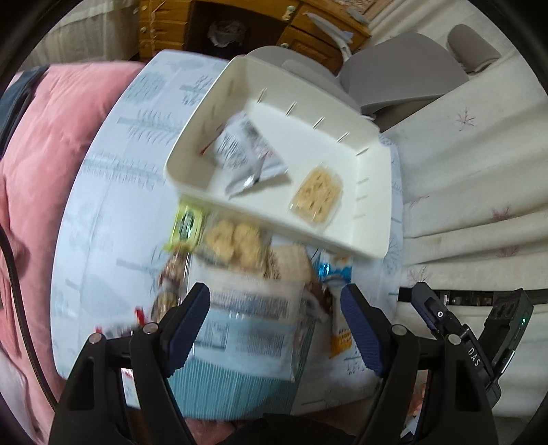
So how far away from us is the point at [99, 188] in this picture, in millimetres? 229
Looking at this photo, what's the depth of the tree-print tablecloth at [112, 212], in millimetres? 235
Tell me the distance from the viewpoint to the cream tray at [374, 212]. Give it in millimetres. 331
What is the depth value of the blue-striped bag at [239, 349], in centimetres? 20.8
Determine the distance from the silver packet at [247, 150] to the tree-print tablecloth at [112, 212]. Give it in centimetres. 21.1
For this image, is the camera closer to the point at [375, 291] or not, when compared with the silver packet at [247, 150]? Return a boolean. false
